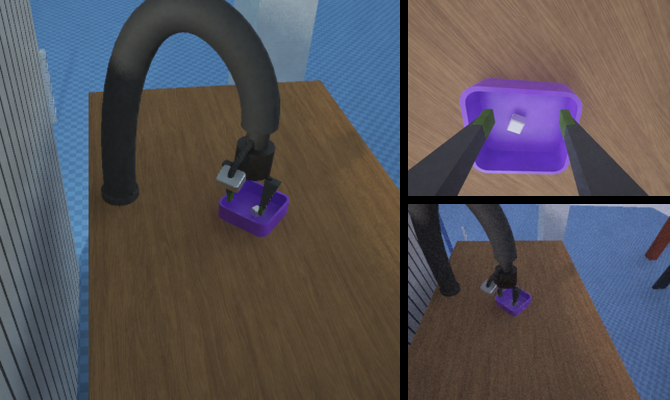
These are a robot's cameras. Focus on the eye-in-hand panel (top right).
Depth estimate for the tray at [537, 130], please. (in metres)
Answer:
0.180 m
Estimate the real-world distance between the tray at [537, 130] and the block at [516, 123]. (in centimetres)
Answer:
4.3 cm
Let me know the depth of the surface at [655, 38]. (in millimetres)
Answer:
140 mm
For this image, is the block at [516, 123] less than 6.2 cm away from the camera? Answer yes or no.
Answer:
no
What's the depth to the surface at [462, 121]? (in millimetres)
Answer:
173 mm
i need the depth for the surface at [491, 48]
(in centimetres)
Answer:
13.7 cm
